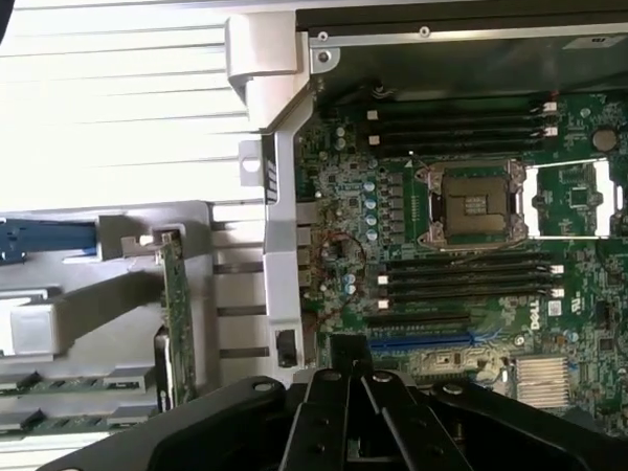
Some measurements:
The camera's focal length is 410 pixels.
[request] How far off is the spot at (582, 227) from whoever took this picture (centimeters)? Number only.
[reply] 35.4
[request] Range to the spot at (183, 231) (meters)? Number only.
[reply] 0.331
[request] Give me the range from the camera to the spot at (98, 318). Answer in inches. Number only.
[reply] 11.3
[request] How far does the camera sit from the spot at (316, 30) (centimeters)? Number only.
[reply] 19.9
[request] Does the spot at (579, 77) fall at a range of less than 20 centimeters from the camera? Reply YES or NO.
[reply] NO
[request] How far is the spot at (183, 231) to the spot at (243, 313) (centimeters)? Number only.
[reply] 9.8
